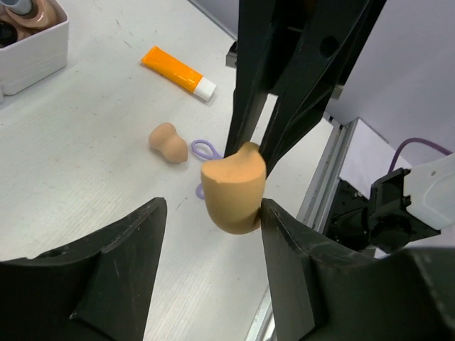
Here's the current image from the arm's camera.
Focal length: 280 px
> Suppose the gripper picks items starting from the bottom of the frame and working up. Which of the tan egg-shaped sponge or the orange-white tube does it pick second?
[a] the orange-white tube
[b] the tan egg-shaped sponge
[a]
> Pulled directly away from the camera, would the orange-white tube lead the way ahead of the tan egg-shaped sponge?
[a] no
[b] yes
[b]
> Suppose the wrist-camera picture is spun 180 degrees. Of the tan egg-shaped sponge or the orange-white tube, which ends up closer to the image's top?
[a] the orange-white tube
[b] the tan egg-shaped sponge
[b]
